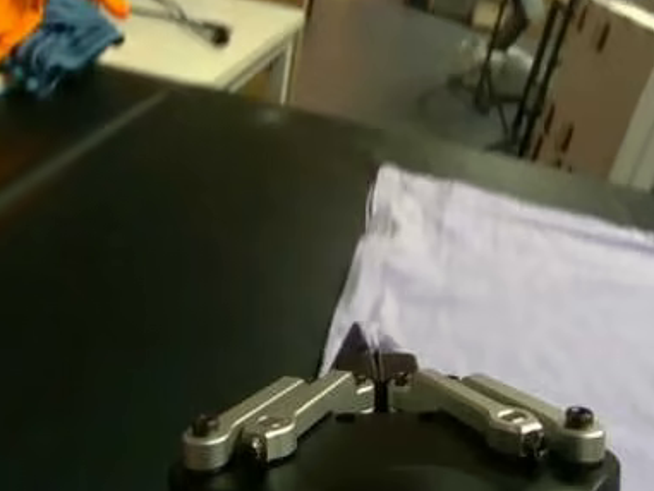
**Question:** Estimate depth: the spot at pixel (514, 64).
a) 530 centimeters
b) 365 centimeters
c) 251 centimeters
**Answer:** b) 365 centimeters

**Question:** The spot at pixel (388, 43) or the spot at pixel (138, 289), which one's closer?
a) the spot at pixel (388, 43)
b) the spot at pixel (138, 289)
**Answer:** b) the spot at pixel (138, 289)

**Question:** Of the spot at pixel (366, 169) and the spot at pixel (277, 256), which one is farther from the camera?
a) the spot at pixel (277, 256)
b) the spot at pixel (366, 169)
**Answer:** b) the spot at pixel (366, 169)

